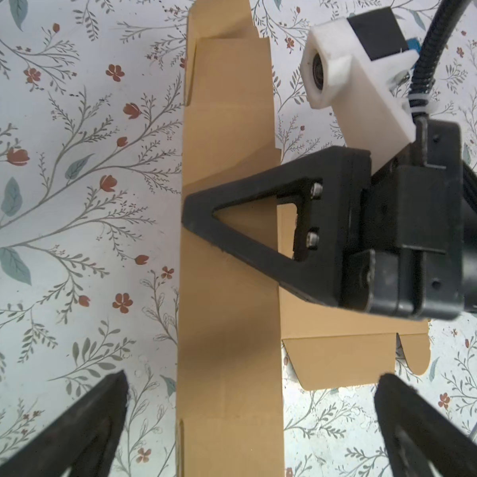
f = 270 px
Sideways, where's the cardboard at (x=341, y=345) compared to the fingertips?

right by 8.9 cm

remaining gripper advance to the cardboard at (x=341, y=345)?

13.6 cm

